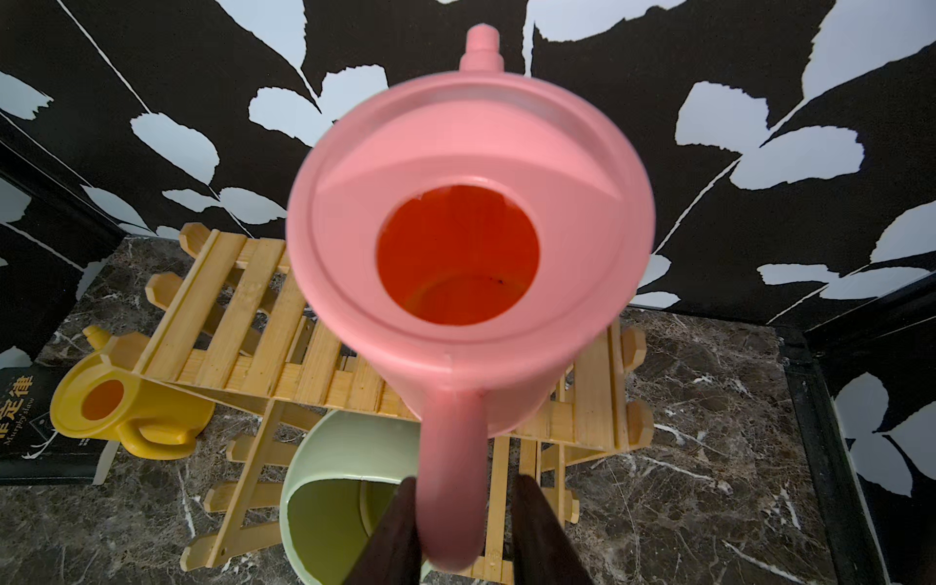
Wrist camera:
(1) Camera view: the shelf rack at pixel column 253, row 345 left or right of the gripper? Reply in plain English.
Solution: The lateral correction needed for the shelf rack at pixel column 253, row 345 is to the left.
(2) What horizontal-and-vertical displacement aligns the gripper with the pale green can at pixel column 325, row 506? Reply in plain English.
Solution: The alignment correction needed for the pale green can at pixel column 325, row 506 in the tool frame is 9.9 cm left and 13.7 cm down.
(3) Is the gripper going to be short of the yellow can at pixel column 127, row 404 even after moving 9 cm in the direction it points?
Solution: Yes.
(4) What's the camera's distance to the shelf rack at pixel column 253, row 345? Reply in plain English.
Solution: The shelf rack at pixel column 253, row 345 has a depth from the camera of 21.2 cm.
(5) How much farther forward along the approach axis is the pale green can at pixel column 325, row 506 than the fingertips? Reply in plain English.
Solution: To be level with the pale green can at pixel column 325, row 506, the gripper must still advance 8.3 cm.
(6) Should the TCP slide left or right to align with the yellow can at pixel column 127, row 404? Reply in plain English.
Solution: From the hand's current position, the yellow can at pixel column 127, row 404 is to the left.
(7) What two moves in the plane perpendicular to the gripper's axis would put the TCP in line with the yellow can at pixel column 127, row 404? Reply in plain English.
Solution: The alignment correction needed for the yellow can at pixel column 127, row 404 in the gripper's own frame is 36.1 cm left and 16.0 cm down.
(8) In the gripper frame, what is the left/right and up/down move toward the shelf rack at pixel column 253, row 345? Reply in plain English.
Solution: In the gripper frame, pointing the fingers straight at the shelf rack at pixel column 253, row 345 calls for a shift of 13.7 cm left and 3.1 cm down.
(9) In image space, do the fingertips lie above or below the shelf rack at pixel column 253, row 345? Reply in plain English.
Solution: The fingertips appear below the shelf rack at pixel column 253, row 345 in the image.
